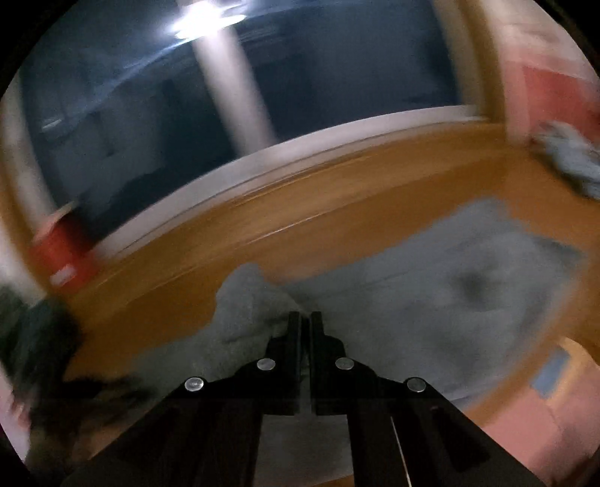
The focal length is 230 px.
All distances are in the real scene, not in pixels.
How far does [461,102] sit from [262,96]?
0.45 metres

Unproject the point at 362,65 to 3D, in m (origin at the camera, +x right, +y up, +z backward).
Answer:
(0.113, 0.355, -0.305)

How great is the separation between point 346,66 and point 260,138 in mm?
211

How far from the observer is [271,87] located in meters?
0.31

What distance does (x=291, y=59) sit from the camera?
28.8cm

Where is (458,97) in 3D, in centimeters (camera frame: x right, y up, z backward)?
(36.7, 37.6, -34.8)

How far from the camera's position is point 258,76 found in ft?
0.98

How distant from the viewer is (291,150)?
37.0cm

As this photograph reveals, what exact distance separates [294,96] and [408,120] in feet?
0.75

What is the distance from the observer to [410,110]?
0.36 metres

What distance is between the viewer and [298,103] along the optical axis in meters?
0.34

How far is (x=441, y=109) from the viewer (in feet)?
1.18

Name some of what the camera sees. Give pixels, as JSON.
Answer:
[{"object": "garment", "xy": [248, 304]}, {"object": "red box", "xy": [64, 255]}, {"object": "cloth", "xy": [450, 292]}]

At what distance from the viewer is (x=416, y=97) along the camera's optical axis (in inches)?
13.63

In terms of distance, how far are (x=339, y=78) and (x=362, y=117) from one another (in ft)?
0.28
